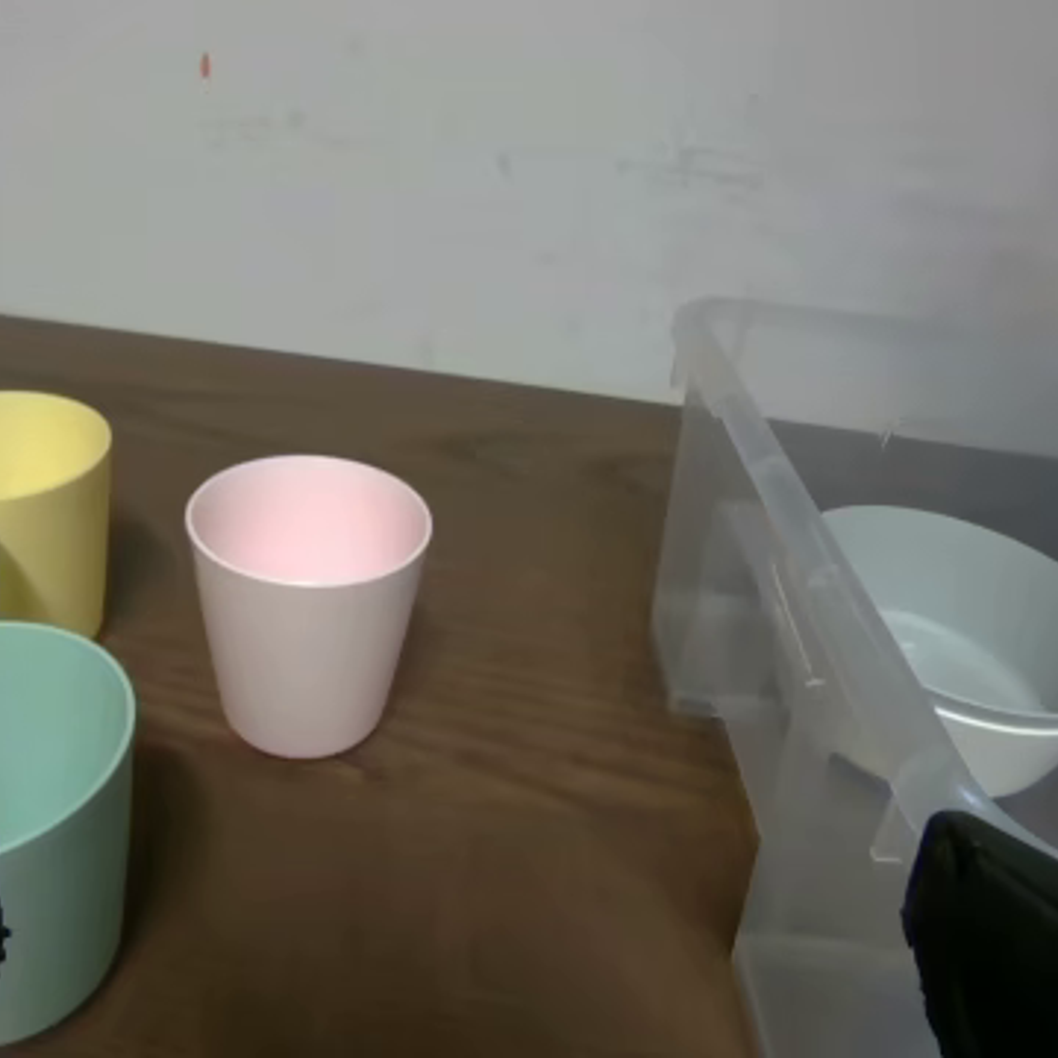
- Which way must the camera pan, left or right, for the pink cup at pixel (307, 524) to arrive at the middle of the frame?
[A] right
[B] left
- B
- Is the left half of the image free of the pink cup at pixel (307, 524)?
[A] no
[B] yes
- A
